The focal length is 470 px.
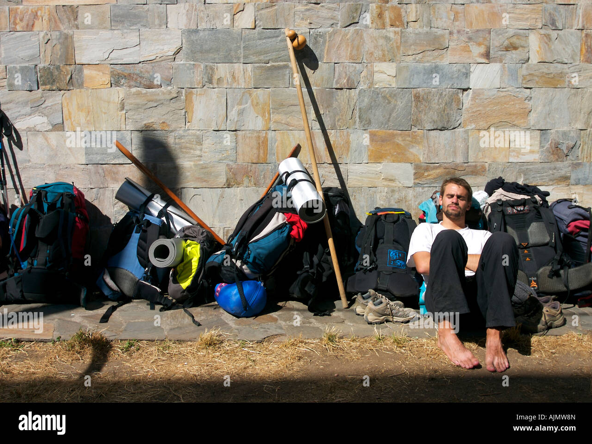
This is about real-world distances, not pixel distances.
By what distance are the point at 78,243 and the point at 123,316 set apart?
2.99 ft

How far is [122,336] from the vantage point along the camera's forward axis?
3.46 meters

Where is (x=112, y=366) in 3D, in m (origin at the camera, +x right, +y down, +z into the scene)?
(-1.18, 0.93, 3.02)

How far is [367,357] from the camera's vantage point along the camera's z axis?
10.3ft

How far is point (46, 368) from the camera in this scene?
2.97 metres

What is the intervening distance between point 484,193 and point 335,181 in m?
1.47

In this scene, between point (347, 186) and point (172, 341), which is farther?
point (347, 186)

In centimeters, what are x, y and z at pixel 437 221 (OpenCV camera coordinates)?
(126, -1, 416)

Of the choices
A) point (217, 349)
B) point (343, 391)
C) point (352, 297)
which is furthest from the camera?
point (352, 297)

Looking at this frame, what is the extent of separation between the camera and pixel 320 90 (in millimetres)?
4714

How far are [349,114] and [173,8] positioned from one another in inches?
79.4

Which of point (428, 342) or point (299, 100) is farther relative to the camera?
point (299, 100)

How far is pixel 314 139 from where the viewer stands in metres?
4.76

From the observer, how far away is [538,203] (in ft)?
13.9

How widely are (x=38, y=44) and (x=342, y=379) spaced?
432 cm

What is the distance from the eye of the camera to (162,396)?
267cm

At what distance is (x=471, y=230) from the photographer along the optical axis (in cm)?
342

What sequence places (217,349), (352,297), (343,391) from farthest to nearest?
(352,297) > (217,349) > (343,391)

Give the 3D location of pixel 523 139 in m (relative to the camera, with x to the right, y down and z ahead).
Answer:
(2.33, -0.85, 4.81)

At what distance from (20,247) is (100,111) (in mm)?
1523

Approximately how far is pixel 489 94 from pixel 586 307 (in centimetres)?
221

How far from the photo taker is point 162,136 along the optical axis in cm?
474

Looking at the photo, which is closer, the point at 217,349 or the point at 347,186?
the point at 217,349
